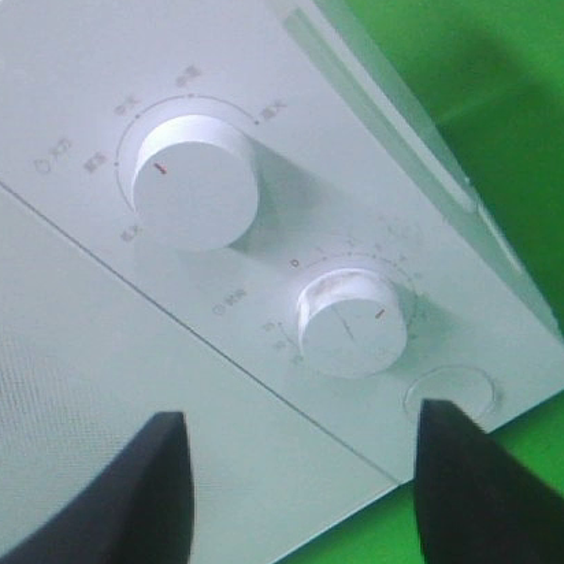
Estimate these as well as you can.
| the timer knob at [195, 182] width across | 1.4 inches |
